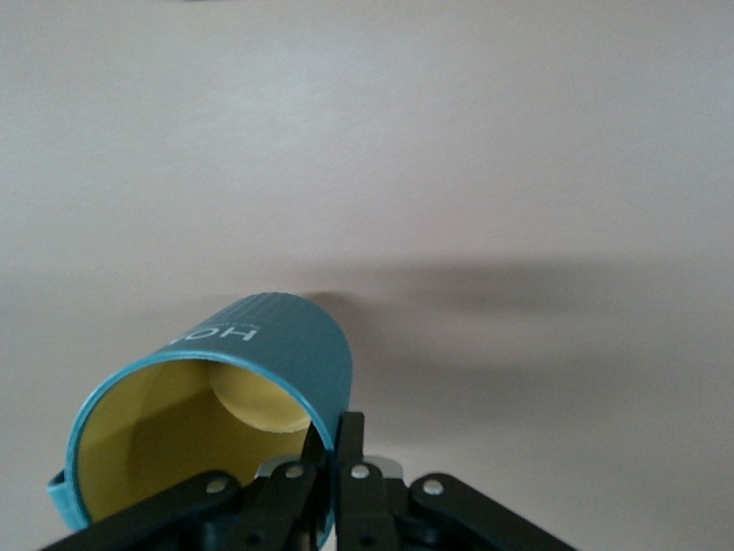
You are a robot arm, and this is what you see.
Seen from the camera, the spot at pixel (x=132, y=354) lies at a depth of 28.5 cm.
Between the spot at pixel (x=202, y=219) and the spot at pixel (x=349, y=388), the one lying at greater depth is the spot at pixel (x=202, y=219).
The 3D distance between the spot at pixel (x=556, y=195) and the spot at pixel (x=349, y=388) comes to 16.0 cm.
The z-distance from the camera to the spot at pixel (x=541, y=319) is 26.3 cm.
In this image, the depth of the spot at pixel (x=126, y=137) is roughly 25.9 cm.
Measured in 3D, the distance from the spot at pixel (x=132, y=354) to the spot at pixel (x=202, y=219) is 10.1 cm.
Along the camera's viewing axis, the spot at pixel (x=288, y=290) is 27.0 cm out.
